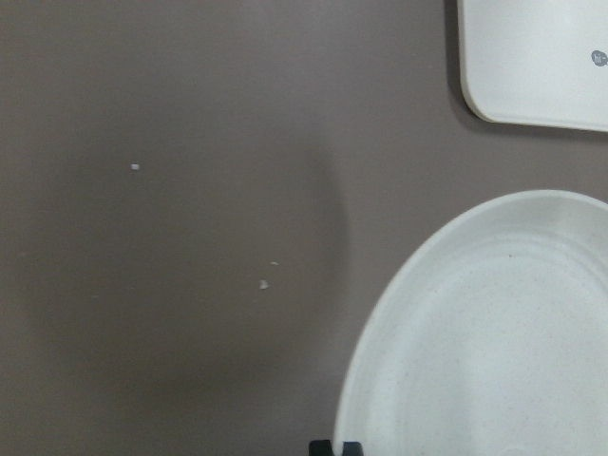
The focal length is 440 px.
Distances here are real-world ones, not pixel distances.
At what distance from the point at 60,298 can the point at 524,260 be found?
24.1 cm

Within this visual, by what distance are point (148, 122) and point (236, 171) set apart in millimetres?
60

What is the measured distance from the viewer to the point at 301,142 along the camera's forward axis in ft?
1.004

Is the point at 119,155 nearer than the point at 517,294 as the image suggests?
No

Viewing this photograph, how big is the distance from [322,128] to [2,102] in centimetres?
19.0

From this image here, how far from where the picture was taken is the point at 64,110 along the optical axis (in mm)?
244

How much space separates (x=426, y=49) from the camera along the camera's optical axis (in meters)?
0.354

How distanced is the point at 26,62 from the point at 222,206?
13.1cm

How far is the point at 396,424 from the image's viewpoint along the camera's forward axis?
181 millimetres

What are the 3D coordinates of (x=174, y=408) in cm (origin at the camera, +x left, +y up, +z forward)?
(7.9, -10.8, 26.7)

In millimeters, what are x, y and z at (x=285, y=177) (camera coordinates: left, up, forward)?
(13, 36, 301)

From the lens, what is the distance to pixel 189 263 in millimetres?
272

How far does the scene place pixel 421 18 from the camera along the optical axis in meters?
0.353

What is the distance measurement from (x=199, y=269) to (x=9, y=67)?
150mm

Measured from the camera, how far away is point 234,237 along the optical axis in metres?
0.285

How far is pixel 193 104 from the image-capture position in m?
0.275

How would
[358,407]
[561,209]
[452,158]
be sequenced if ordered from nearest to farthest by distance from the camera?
[358,407] → [561,209] → [452,158]

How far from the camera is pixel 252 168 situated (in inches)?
11.44

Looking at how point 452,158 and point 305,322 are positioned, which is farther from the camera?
point 452,158

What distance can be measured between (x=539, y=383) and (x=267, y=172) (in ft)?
0.640

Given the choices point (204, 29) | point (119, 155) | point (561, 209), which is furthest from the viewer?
point (204, 29)

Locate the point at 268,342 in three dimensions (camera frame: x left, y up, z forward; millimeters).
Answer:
(24, -74, 294)

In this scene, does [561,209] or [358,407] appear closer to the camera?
[358,407]
